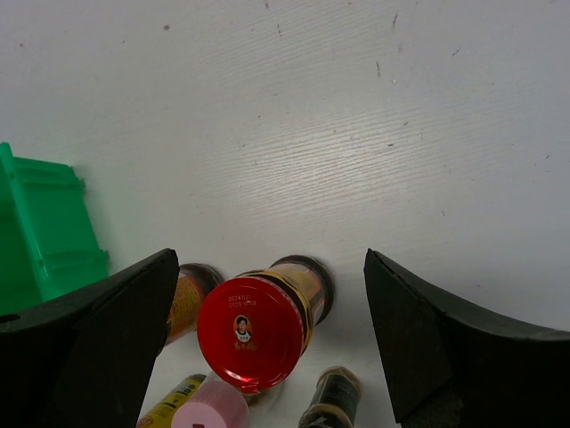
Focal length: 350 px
Query: What depth would a depth sensor at the camera report for the point at column 331, row 149 in centimetres?
Result: 32.0
Query: Does the point at column 104, row 409 lie beyond 23 cm of the camera? (Y/N)
Result: N
Query: Tell me the distance between the camera and the point at column 533, row 193. [centimetres]
Result: 27.5
